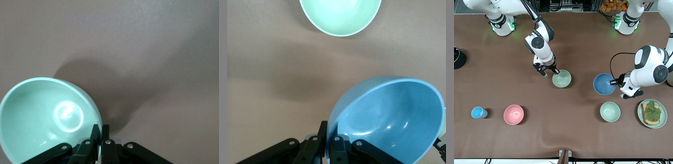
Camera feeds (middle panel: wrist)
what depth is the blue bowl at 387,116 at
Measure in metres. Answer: 0.190 m.
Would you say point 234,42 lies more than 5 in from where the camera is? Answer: Yes.
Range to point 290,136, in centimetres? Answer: 37.7 cm.
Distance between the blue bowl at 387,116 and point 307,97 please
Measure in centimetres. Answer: 20.6 cm.
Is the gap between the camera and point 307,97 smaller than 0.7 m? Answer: Yes.
